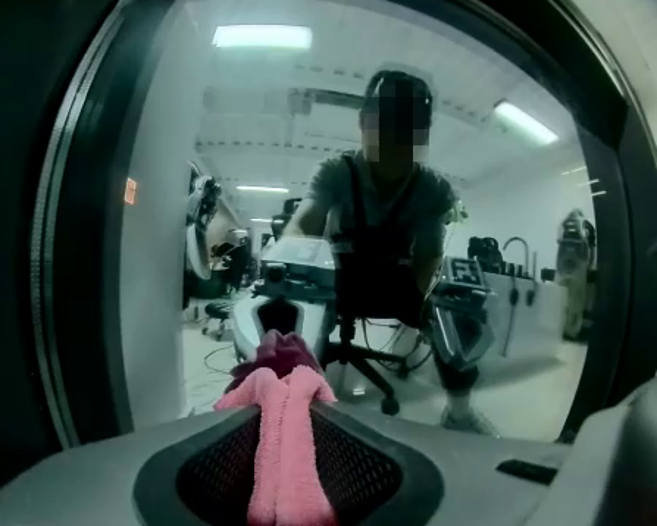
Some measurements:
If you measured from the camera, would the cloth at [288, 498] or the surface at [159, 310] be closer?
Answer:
the cloth at [288, 498]
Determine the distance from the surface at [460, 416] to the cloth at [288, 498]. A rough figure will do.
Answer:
77 cm
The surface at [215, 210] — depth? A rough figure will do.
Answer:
166 cm
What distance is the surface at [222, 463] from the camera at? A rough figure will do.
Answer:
6 cm
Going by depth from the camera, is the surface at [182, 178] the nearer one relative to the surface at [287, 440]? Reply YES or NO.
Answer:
NO
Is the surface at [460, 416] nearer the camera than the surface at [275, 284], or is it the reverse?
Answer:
the surface at [275, 284]
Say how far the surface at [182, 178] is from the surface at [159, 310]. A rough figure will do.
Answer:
26 cm
